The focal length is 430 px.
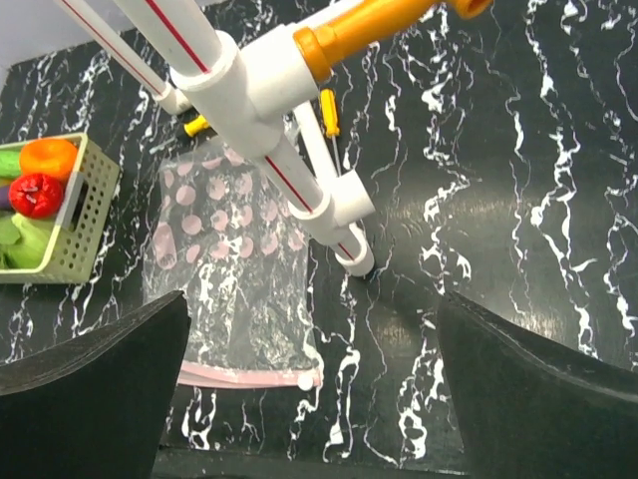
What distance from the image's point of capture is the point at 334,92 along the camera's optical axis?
590 millimetres

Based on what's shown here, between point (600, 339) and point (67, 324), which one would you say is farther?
point (67, 324)

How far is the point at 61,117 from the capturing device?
78.6 cm

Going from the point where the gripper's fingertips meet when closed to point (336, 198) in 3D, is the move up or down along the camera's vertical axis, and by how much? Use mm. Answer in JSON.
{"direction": "up", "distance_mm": 52}

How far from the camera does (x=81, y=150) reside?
595 millimetres

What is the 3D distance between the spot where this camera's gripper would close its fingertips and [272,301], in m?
0.364

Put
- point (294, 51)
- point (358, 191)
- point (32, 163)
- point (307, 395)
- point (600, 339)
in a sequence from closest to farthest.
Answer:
point (294, 51) < point (358, 191) < point (600, 339) < point (307, 395) < point (32, 163)

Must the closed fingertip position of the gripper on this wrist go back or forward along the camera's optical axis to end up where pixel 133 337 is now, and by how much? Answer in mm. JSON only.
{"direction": "back", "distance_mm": 46}

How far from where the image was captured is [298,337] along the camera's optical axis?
479mm

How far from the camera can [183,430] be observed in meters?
0.485

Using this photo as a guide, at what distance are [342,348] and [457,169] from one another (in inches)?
9.34

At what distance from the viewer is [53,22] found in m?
0.818

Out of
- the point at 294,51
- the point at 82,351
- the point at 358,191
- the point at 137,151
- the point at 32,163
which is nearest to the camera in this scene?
the point at 82,351

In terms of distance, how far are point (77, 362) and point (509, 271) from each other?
421mm

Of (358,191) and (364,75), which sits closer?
(358,191)

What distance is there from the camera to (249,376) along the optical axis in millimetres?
479

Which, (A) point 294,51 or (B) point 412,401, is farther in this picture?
(B) point 412,401

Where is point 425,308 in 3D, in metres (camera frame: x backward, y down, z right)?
(-0.446, 0.071, 0.109)

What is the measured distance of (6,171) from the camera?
638 mm

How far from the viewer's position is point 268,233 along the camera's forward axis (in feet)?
1.782

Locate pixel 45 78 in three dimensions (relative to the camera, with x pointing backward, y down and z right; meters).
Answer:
(-0.854, -0.321, -0.546)

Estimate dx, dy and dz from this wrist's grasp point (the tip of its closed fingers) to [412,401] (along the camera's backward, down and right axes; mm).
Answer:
(-268, 137, 93)

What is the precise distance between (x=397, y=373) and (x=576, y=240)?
21.8cm

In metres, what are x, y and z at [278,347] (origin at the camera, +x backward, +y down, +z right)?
(-0.482, 0.121, -0.045)

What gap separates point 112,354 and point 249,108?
0.492ft

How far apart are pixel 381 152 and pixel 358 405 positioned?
0.962 feet

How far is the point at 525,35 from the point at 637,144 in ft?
0.618
